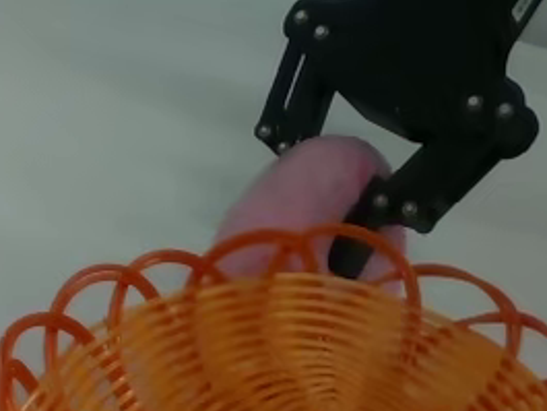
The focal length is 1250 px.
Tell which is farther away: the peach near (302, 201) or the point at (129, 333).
the peach near (302, 201)
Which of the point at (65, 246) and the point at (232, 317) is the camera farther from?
the point at (65, 246)
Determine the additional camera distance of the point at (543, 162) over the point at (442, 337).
~258 mm
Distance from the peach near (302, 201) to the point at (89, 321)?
~71 mm
